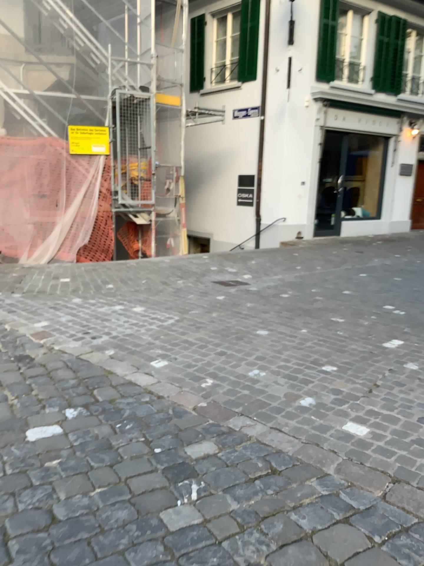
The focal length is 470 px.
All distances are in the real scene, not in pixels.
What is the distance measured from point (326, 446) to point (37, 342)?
234 cm

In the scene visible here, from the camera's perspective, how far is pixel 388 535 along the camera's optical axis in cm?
170

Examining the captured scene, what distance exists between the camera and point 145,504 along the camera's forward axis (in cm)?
181

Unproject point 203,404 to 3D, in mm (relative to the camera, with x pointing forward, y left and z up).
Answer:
(2695, 45, -727)

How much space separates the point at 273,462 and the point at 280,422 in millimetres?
373

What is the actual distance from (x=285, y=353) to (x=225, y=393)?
808 millimetres

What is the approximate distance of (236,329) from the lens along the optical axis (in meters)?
4.07

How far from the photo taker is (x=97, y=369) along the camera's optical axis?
3158mm

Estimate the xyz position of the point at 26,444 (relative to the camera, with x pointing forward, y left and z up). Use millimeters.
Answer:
(2219, 865, -785)

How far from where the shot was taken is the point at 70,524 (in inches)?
66.8

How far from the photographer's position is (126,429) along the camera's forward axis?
2.41m

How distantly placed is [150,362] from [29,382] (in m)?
0.80

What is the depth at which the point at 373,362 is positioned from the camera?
3.31 m

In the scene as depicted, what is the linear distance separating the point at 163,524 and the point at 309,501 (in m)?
0.58

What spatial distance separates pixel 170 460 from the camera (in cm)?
215

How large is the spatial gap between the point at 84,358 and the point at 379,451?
2041 mm

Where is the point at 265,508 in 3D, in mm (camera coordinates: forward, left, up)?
(1813, -206, -886)

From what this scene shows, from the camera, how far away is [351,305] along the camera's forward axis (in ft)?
16.2
